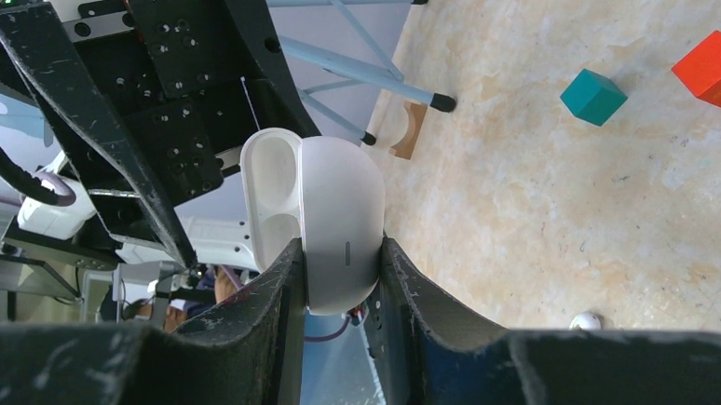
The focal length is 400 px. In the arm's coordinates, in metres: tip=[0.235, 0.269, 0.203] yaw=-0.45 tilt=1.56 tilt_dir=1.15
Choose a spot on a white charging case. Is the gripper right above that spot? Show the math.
White charging case: pixel (342, 216)
Where the gripper would land: (346, 246)
Gap right in the picture ~ 0.030 m
Gap up in the picture ~ -0.010 m, ignoring height (the point only appears above the landing spot because of the viewpoint)
Picture right, in the arm's axes = (cos(yaw), sin(yaw)) = (cos(-0.45), sin(-0.45)) = (0.900, -0.435)
Picture up, in the arm's axes = (-sin(yaw), cos(yaw)) = (0.435, 0.900)
Move = gap right * picture right + gap up * picture up = 0.030 * (0.900, -0.435) + (-0.010) * (0.435, 0.900) = (0.023, -0.022) m
New position = tip + move = (0.235, 0.269) + (0.023, -0.022) = (0.258, 0.247) m
Length of the move = sqrt(0.023**2 + (-0.022)**2) = 0.032 m
Lined up (within 0.02 m)? 0.032 >= 0.02, so no
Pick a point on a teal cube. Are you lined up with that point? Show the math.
Teal cube: pixel (593, 96)
Where the gripper would land: (346, 246)
Gap right in the picture ~ 0.031 m
Gap up in the picture ~ 0.134 m
Picture right, in the arm's axes = (cos(yaw), sin(yaw)) = (cos(-0.45), sin(-0.45)) = (0.900, -0.435)
Picture up, in the arm's axes = (-sin(yaw), cos(yaw)) = (0.435, 0.900)
Move = gap right * picture right + gap up * picture up = 0.031 * (0.900, -0.435) + 0.134 * (0.435, 0.900) = (0.086, 0.107) m
New position = tip + move = (0.235, 0.269) + (0.086, 0.107) = (0.321, 0.376) m
Length of the move = sqrt(0.086**2 + 0.107**2) = 0.137 m
Lined up (within 0.02 m)? 0.137 >= 0.02, so no
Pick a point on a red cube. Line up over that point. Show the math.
Red cube: pixel (716, 68)
Where the gripper would land: (346, 246)
Gap right in the picture ~ 0.086 m
Gap up in the picture ~ 0.091 m
Picture right, in the arm's axes = (cos(yaw), sin(yaw)) = (cos(-0.45), sin(-0.45)) = (0.900, -0.435)
Picture up, in the arm's axes = (-sin(yaw), cos(yaw)) = (0.435, 0.900)
Move = gap right * picture right + gap up * picture up = 0.086 * (0.900, -0.435) + 0.091 * (0.435, 0.900) = (0.117, 0.044) m
New position = tip + move = (0.235, 0.269) + (0.117, 0.044) = (0.352, 0.313) m
Length of the move = sqrt(0.117**2 + 0.044**2) = 0.125 m
Already lined up (within 0.02 m)? 0.125 >= 0.02, so no
